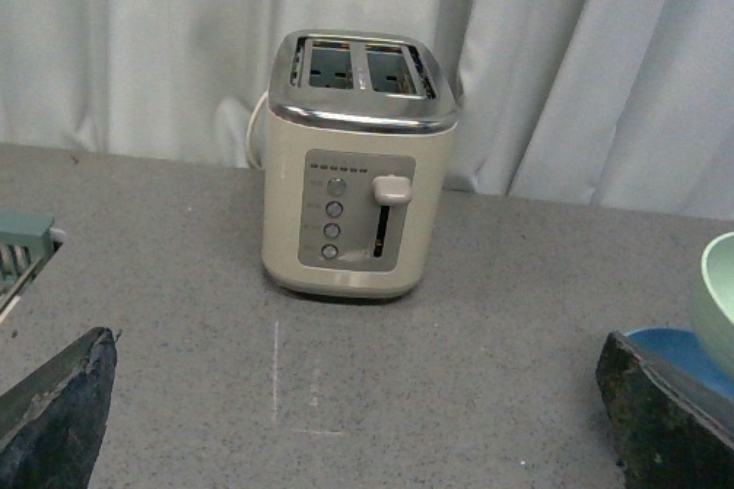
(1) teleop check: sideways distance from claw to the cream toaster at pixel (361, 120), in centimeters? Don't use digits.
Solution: Right four centimetres
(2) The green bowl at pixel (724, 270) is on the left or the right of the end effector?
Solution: Right
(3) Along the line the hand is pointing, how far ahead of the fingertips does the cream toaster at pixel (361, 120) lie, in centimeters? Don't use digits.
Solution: Thirty-four centimetres
